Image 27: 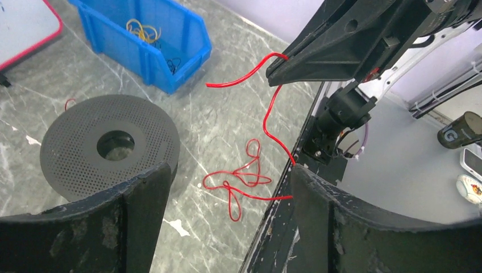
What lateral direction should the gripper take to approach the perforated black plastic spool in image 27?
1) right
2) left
2
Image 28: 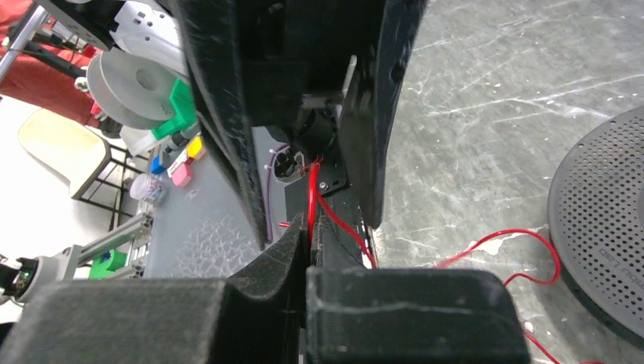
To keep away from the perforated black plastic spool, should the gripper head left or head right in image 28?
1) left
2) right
1
